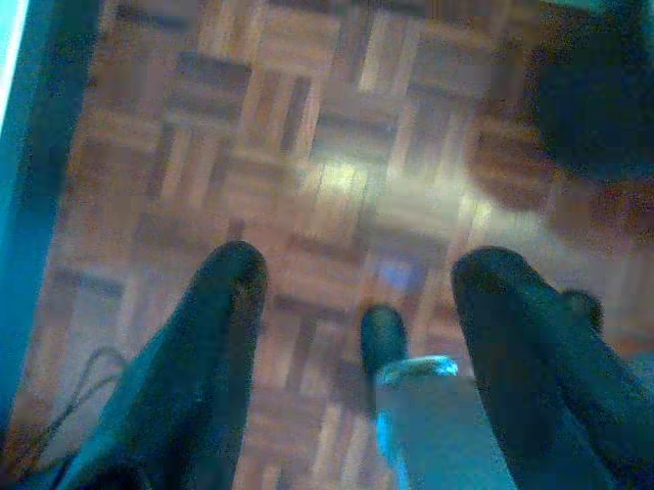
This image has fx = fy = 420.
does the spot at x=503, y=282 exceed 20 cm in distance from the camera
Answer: No.
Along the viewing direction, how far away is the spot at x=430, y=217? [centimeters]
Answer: Measured from the camera, the spot at x=430, y=217 is 64.2 cm away.
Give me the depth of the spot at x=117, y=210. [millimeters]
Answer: The range from the camera to the spot at x=117, y=210 is 666 mm.
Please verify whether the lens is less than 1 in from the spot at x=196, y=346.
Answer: No.
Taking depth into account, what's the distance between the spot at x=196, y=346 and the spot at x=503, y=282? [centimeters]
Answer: The vector from the spot at x=196, y=346 to the spot at x=503, y=282 has a length of 5.9 cm.
